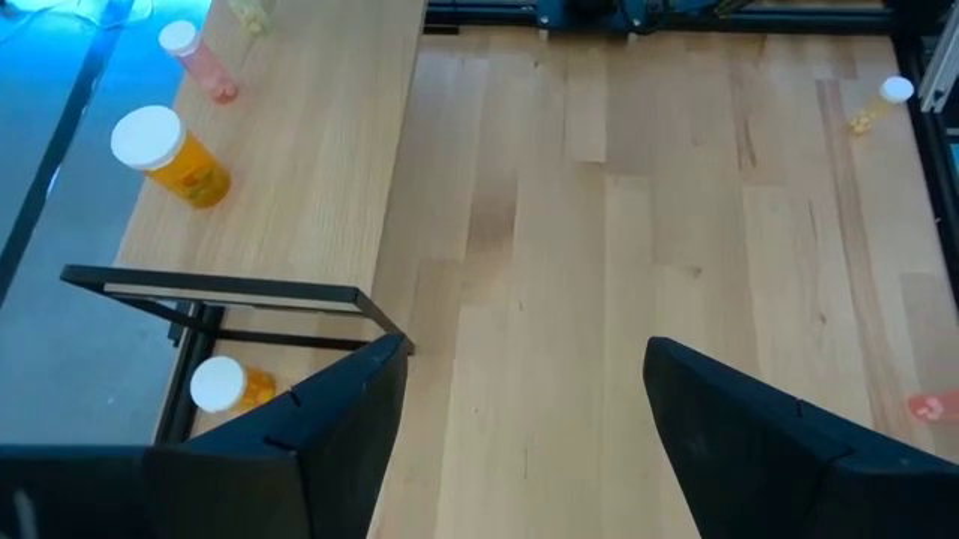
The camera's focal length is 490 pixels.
Q: The small orange bottle seen at (158, 148) wider than 9 centimeters? True or false?
A: false
Q: If the robot picked up the small orange bottle seen at (158, 148), which way would it have to carry it in the image to reach the pinkish bottle seen at (182, 39), down or up?
A: up
Q: Right or left: which way would the pinkish bottle seen at (182, 39) need to move to be horizontally centred in the frame?
A: right
Q: Say right or left: which way should the small orange bottle seen at (158, 148) move to be centred horizontally in this photo?
A: right
